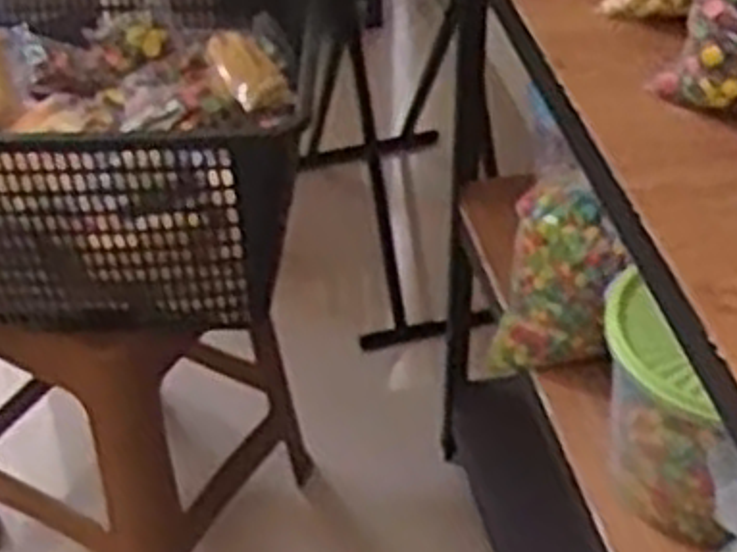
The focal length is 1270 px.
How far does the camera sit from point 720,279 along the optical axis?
906mm

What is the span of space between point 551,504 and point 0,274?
32.29 inches

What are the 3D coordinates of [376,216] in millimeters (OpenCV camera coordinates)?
(14, -114, 2437)

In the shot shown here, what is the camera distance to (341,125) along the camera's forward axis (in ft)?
6.760

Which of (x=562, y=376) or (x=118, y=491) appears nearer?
(x=562, y=376)

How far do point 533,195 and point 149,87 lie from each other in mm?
448

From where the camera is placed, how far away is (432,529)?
6.011ft

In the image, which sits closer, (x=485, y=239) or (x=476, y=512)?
(x=485, y=239)

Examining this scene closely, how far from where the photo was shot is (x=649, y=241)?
937 millimetres

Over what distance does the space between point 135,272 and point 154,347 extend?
14.2 cm

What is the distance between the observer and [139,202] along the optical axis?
3.965ft

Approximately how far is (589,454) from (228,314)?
15.65 inches

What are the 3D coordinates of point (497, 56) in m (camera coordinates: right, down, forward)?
(0.149, -0.254, 1.475)

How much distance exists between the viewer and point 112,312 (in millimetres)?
1351

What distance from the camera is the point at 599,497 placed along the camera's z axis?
4.293 feet

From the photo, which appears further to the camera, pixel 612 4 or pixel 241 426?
pixel 241 426

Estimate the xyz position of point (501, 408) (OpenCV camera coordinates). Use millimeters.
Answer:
(181, 181, 1764)

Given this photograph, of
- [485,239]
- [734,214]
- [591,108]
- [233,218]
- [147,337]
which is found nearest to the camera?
[734,214]

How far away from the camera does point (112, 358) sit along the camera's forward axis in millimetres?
1416

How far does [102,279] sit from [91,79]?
0.977 feet

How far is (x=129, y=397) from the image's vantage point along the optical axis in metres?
1.445

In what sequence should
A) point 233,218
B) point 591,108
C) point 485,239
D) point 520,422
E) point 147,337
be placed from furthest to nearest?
point 520,422 → point 485,239 → point 147,337 → point 233,218 → point 591,108

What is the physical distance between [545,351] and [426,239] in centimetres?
134.4
